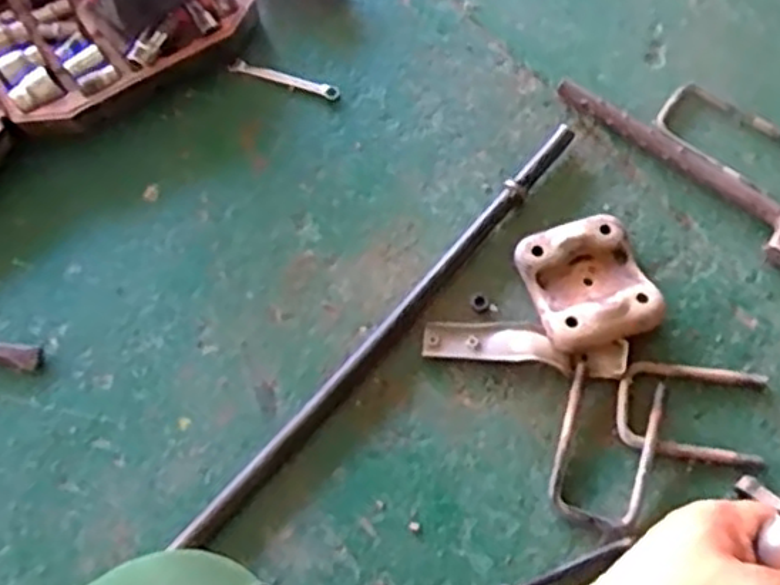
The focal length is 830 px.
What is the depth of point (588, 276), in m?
0.832
